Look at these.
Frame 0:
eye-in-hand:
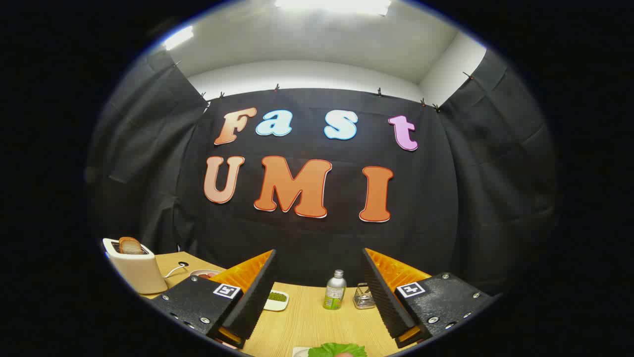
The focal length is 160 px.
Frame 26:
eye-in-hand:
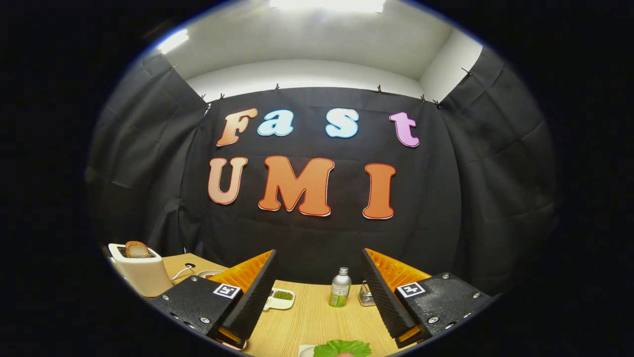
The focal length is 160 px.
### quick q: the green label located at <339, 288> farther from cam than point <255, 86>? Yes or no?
no

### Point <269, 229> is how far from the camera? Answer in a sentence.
Point <269, 229> lies at roughly 0.776m from the camera.

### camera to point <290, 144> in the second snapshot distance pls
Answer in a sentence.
The range from the camera to point <290, 144> in the second snapshot is 0.903m.

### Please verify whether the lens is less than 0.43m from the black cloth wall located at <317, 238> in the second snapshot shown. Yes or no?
no

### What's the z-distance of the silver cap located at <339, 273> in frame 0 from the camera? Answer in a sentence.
The range from the camera to the silver cap located at <339, 273> in frame 0 is 0.419m.

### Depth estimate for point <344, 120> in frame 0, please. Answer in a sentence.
The depth of point <344, 120> in frame 0 is 0.938m.

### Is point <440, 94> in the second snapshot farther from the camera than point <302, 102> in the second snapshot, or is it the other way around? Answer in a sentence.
Between point <440, 94> in the second snapshot and point <302, 102> in the second snapshot, the object deeper in the scene is point <440, 94> in the second snapshot.

